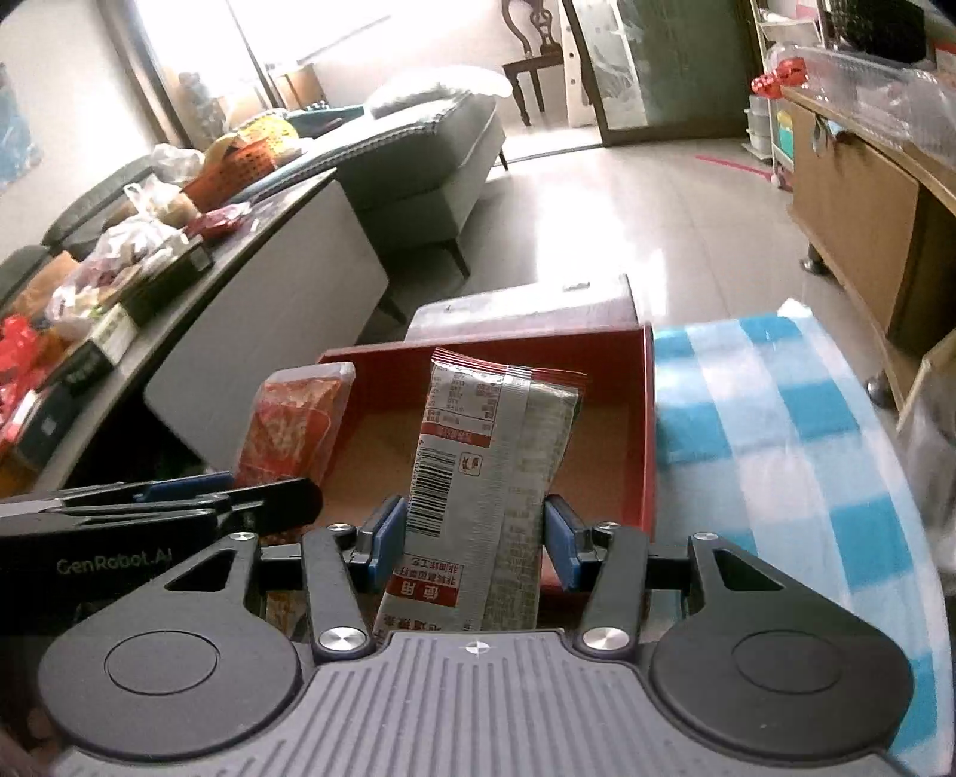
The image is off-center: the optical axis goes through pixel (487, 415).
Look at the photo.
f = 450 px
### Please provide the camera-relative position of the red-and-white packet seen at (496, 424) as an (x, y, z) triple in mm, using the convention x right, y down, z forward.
(5, 5, 135)

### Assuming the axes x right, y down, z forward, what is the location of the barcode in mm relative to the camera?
(-14, 19, 135)

